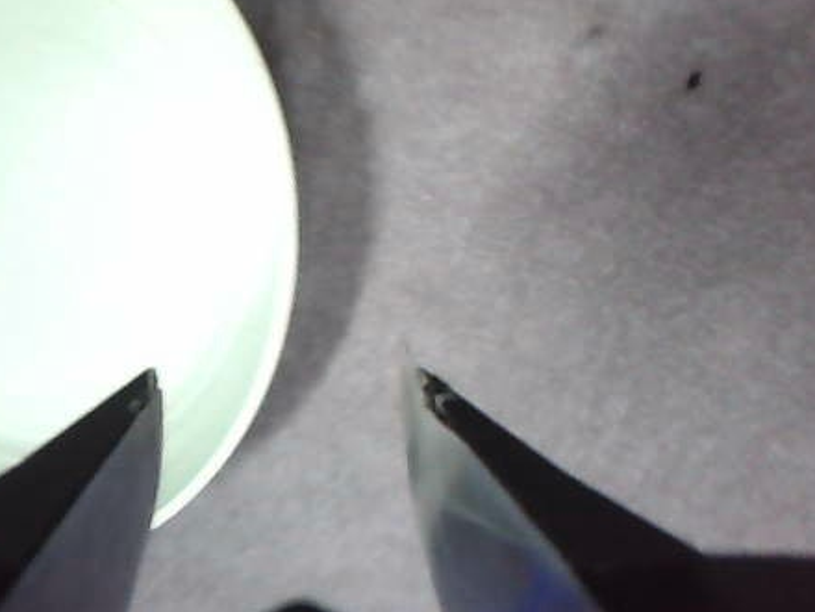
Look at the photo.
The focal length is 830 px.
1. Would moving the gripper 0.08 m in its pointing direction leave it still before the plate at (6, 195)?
Yes.
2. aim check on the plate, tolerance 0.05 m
No.
